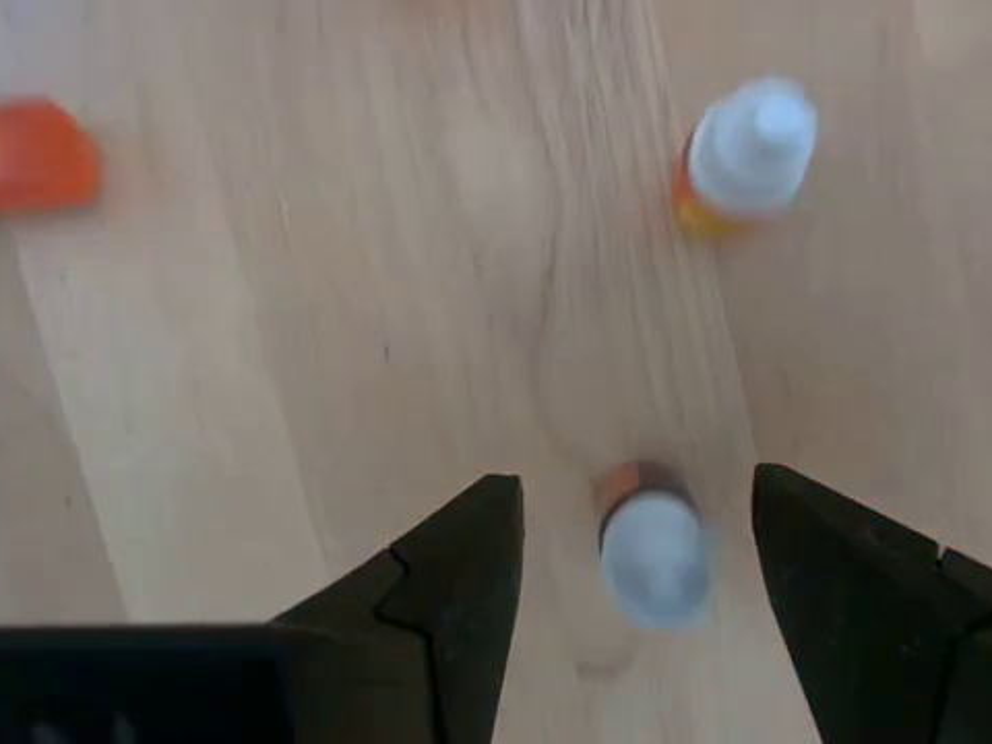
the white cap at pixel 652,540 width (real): 17 mm
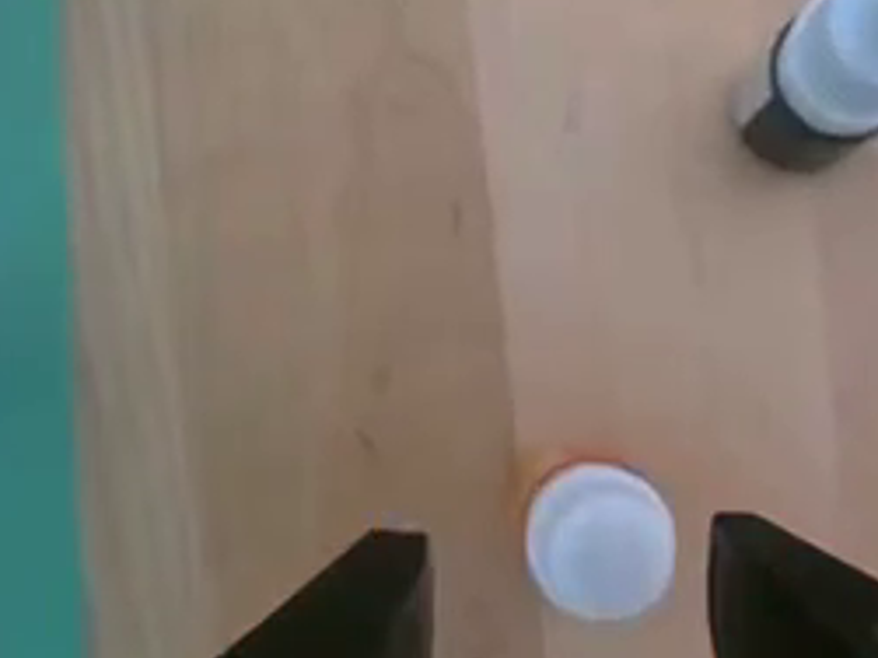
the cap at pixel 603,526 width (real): 16 mm
